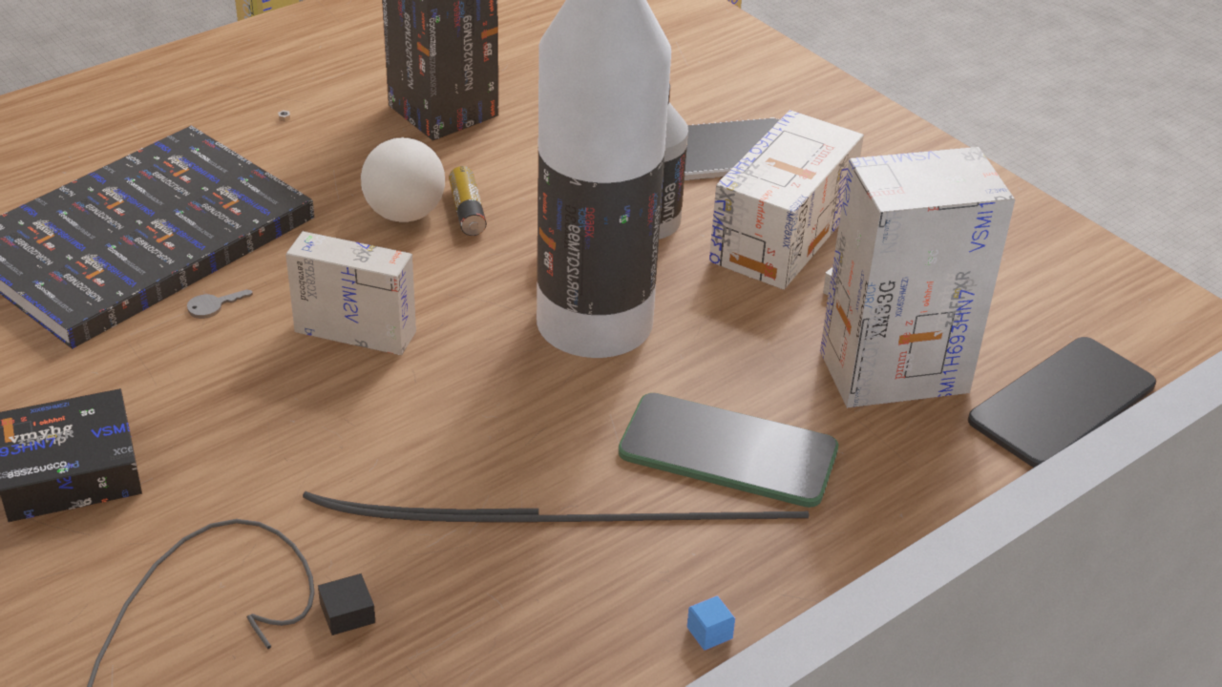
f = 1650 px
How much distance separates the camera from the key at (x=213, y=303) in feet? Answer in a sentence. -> From the lens, the key at (x=213, y=303) is about 4.1 ft away.
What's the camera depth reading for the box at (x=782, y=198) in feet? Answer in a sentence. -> The distance from the camera to the box at (x=782, y=198) comes out to 4.1 ft.
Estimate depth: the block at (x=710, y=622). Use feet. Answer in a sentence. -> The depth of the block at (x=710, y=622) is 3.3 ft.
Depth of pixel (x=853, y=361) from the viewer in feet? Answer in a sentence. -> From where the picture was taken, pixel (x=853, y=361) is about 3.8 ft away.
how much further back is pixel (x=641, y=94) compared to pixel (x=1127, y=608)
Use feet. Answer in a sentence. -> The additional distance from the camera to pixel (x=641, y=94), beyond pixel (x=1127, y=608), is 1.2 ft.
